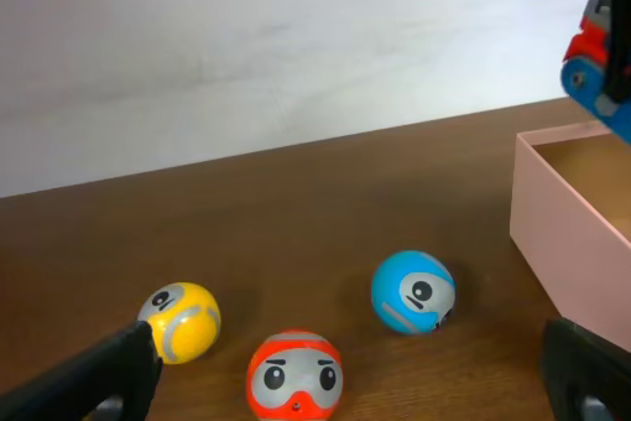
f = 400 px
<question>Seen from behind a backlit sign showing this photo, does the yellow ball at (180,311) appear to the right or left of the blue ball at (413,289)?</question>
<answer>right</answer>
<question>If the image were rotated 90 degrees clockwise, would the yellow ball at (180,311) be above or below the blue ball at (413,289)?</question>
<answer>above</answer>
